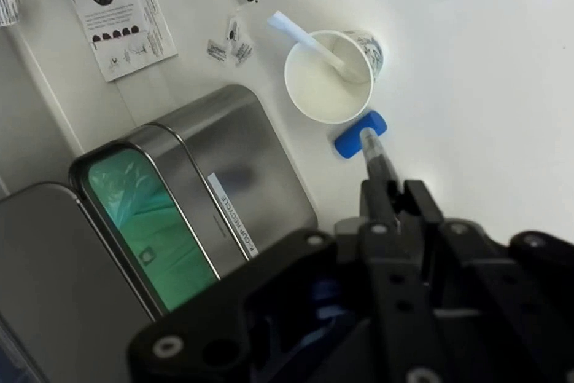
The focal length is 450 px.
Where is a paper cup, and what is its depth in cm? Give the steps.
Pixel: (332, 99)
Opposite edges: (333, 30), (334, 123)
Size in pixels = sqrt((334 - 333)^2 + (123 - 30)^2) = 93 px
Actual size: about 9.2 cm
Depth = focal length * actual size / size in pixels = 450 * 9.2 / 93 = 44.5 cm
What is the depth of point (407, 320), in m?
0.084
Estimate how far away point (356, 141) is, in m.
0.536
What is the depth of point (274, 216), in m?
0.543
